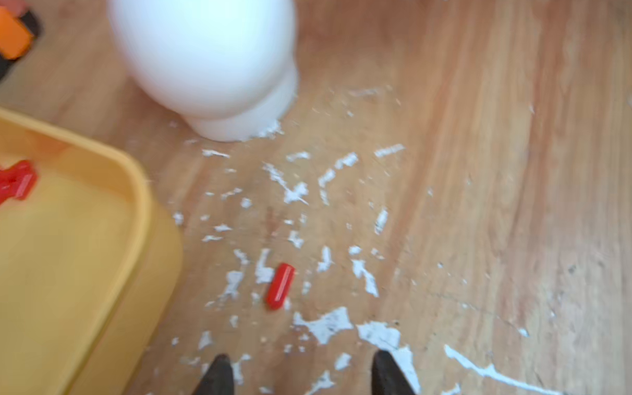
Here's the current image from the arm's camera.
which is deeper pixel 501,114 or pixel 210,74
pixel 501,114

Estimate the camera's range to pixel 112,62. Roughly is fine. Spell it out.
three hundred thirty-two millimetres

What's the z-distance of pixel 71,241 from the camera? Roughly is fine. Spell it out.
two hundred forty-eight millimetres

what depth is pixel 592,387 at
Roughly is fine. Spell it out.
one hundred seventy millimetres

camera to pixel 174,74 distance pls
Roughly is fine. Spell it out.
one hundred ninety-seven millimetres

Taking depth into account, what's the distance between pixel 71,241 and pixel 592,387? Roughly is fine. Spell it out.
three hundred fifteen millimetres

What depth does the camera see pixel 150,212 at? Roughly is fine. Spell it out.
one hundred seventy-seven millimetres

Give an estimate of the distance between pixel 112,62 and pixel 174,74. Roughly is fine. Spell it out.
one hundred ninety millimetres

